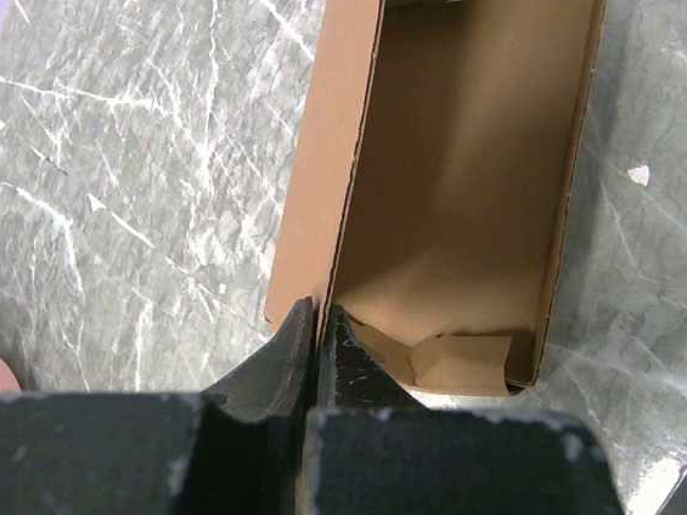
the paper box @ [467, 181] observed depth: 242 millimeters
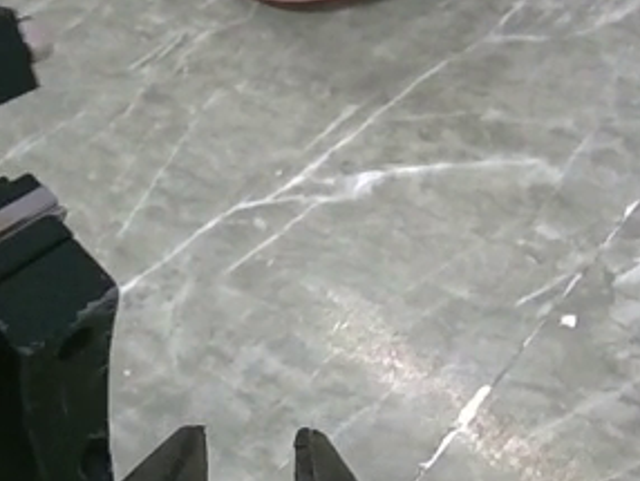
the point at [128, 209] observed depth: 477 millimeters
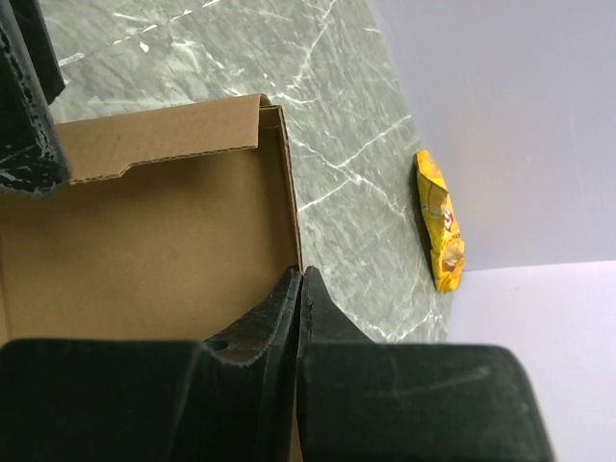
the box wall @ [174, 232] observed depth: 156 millimeters
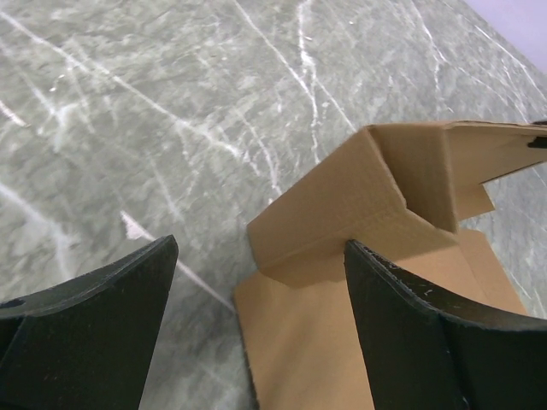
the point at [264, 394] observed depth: 197 millimeters
